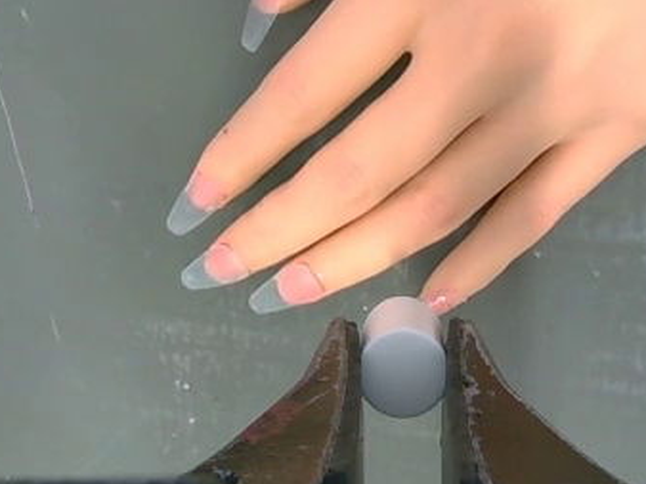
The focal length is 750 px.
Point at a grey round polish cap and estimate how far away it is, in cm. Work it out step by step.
Location: (404, 351)
Edges: (362, 357), (444, 357)
Apparent span = 444 − 362 = 82 px
Actual span ≈ 1.4 cm
Distance from the camera = focal length × actual span ÷ apparent span = 750 × 1.4 ÷ 82 = 12.8 cm
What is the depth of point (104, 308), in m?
0.204
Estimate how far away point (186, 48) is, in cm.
18.6
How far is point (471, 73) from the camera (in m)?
0.147
